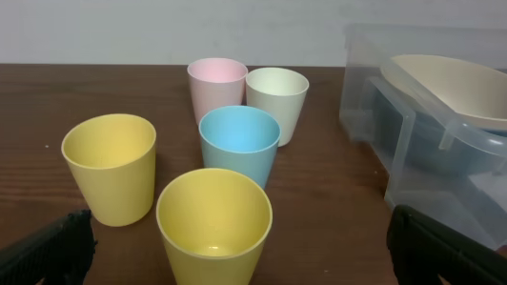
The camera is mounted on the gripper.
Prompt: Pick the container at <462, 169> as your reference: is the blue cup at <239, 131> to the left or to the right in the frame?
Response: Left

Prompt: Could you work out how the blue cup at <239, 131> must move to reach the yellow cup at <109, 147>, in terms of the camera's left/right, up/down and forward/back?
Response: 12.4 centimeters to the left, 1.4 centimeters down and 2.9 centimeters back

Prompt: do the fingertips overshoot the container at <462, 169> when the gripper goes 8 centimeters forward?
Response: No

